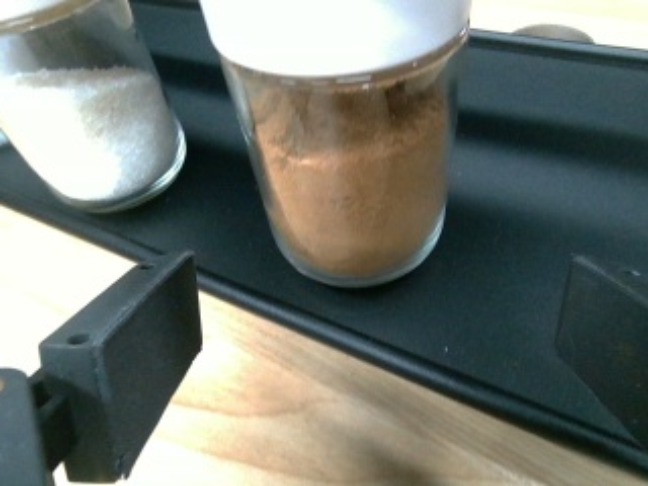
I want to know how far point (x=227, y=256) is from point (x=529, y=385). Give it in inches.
around 4.7 inches

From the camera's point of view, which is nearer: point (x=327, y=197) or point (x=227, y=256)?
point (x=327, y=197)

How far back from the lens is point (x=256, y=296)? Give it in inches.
around 6.5 inches

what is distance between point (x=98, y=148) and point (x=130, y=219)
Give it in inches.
around 1.6 inches

